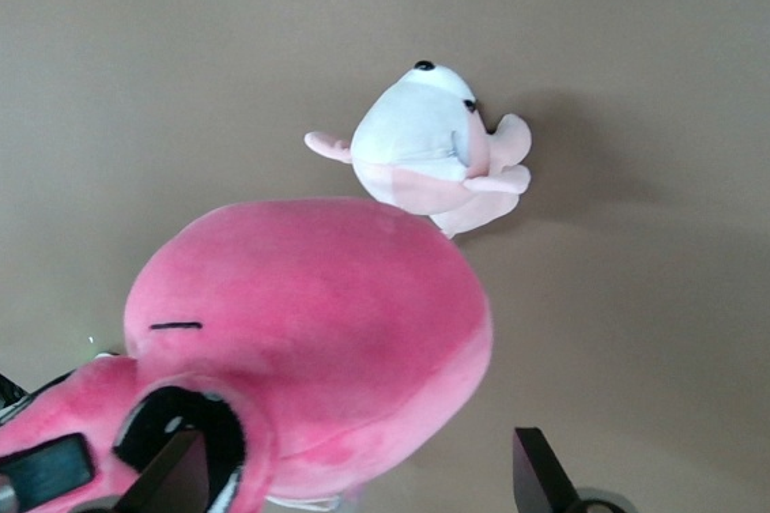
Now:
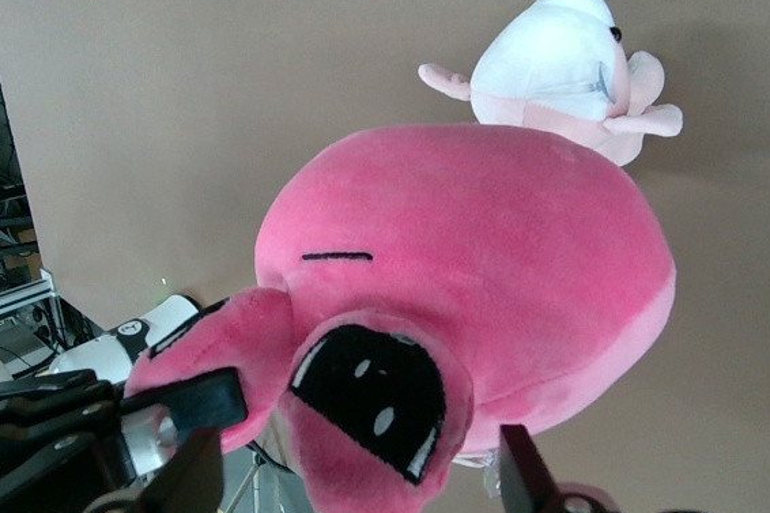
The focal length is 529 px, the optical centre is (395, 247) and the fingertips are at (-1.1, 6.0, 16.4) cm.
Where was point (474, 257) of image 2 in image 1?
[285, 323]
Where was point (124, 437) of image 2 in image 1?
out of view
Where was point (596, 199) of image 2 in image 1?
[404, 265]
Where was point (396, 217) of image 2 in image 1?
[224, 289]
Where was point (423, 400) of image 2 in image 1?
[224, 449]
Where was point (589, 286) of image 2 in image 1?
[391, 342]
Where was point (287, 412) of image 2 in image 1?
[108, 470]
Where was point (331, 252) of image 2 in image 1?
[170, 322]
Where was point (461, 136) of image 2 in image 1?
[296, 212]
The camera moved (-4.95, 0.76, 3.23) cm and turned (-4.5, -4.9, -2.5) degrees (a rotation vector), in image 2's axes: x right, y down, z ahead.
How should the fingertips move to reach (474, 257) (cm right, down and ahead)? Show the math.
Same point in image 1: (285, 323)
Lens distortion: small
With the camera's turn undone = (285, 323) rotated by (4.5, 4.9, 2.5) degrees = (330, 276)
Disparity in x = 330 - 474 = -144 px
Pixels from centre = 330 - 395 = -65 px
Depth = (focal length × move right - pixels from centre × move ahead) / disparity = (529 × (-4.95) - (-65) × 3.23) / (-144) = (-2618.55 - (-209.95)) / (-144) = -2408.6 / (-144) = 16.7 cm
Right of the camera = (x - centre x) × depth / focal length = (474 - 395) × 16.7 / 529 = 2.5 cm
Down from the camera = (y - centre y) × depth / focal length = (257 - 247) × 16.7 / 529 = 0.3 cm
From the fingertips = (right, down, depth) - fingertips = (2.5, 0.3, 16.7) - (-1.1, 6.0, 16.4) = (3.6, -5.7, 0.3) cm
Would closing now pinch that exact spot? no
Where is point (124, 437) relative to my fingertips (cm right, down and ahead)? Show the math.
Same point in image 1: out of view, so can't triangulate
Estimated depth ≈ 15.9 cm
Right of the camera = (x - centre x) × depth / focal length = (124 - 395) × 15.9 / 529 = -8.1 cm
Down from the camera = (y - centre y) × depth / focal length = (437 - 247) × 15.9 / 529 = 5.7 cm
From the fingertips = (right, down, depth) - fingertips = (-8.1, 5.7, 15.9) - (-1.1, 6.0, 16.4) = (-7.0, -0.3, -0.5) cm
Would closing now pinch that exact spot? no
